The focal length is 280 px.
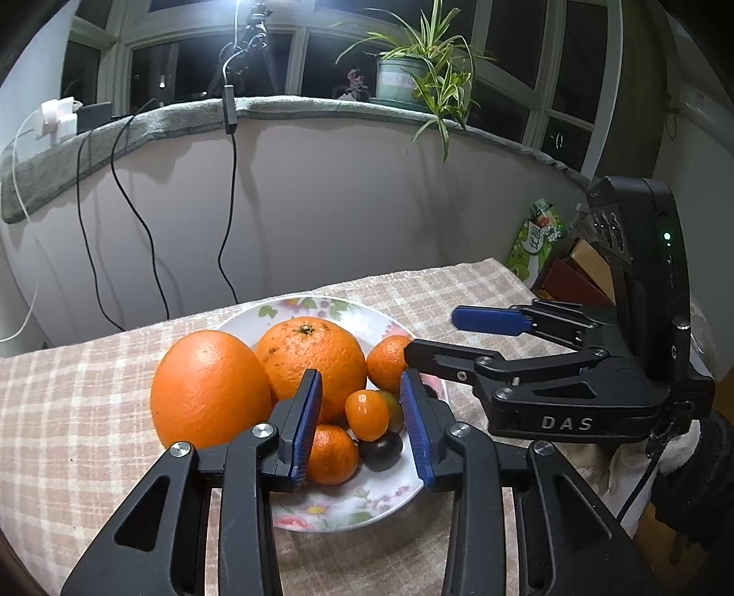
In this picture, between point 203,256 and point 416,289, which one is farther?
point 203,256

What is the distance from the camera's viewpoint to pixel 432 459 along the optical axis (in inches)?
2.69

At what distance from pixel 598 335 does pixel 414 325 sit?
0.598 feet

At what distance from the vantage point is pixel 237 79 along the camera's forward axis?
74.0cm

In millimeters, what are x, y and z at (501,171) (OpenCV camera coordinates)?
(318, -305, 536)

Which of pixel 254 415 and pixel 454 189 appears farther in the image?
pixel 454 189

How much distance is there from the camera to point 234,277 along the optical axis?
43.5cm

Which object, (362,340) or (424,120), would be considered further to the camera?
(424,120)

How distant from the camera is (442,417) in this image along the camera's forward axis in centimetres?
8.5

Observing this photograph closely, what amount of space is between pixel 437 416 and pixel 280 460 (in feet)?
0.169

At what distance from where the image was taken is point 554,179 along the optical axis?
0.626 m

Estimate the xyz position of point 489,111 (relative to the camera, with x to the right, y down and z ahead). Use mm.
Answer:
(736, -1120, 1227)

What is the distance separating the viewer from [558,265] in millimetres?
637

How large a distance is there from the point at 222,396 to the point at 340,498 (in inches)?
3.39

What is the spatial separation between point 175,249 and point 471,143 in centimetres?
55.8

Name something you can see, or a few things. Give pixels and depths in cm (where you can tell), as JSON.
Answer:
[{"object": "potted spider plant", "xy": [422, 68]}, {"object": "small orange mandarin", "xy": [330, 455], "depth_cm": 13.4}, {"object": "dark purple round grape-like fruit", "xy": [380, 451], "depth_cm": 14.3}, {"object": "greenish small fruit", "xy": [394, 407]}, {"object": "small oval orange kumquat", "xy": [365, 415], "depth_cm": 14.1}, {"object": "large smooth orange", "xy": [209, 390], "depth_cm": 10.3}]

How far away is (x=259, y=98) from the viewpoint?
0.276 metres

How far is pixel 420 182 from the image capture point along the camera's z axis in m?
0.474
